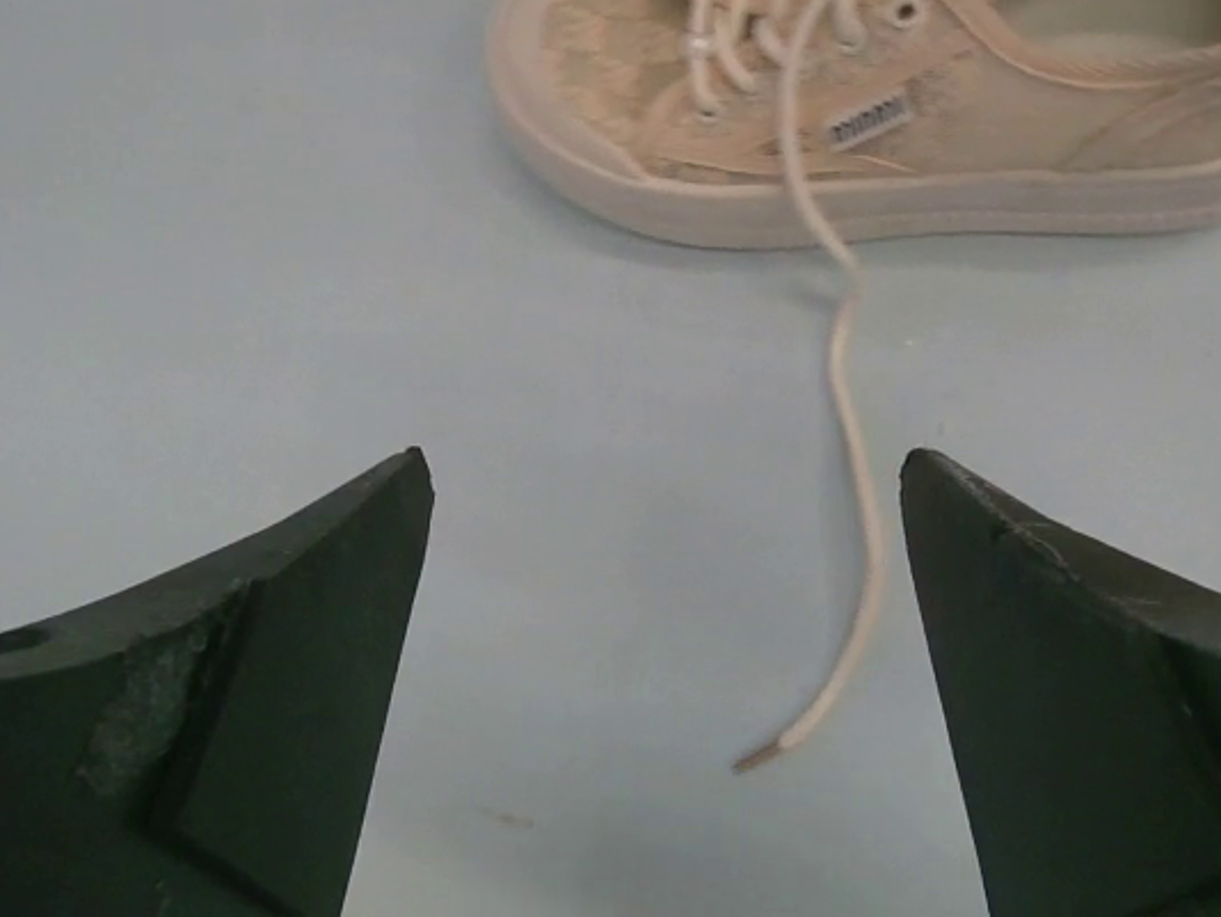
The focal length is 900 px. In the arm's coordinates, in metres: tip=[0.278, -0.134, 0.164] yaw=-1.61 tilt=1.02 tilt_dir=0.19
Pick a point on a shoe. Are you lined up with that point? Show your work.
Shoe: at (1103, 65)
Going straight down, the gripper lands at: (833, 472)
Offset right in the image ~ 0.079 m
Offset up in the image ~ 0.093 m
Image right, in the arm's axes = (cos(yaw), sin(yaw)) = (cos(-1.61), sin(-1.61)) = (-0.039, -0.999)
Image up, in the arm's axes = (-sin(yaw), cos(yaw)) = (0.999, -0.039)
Move = offset right * image right + offset up * image up = 0.079 * (-0.039, -0.999) + 0.093 * (0.999, -0.039) = (0.090, -0.083) m
New position = tip + move = (0.278, -0.134) + (0.090, -0.083) = (0.368, -0.217) m
Length of the move = sqrt(0.090**2 + (-0.083)**2) = 0.122 m
Lined up (within 0.02 m)? 0.122 >= 0.02, so no
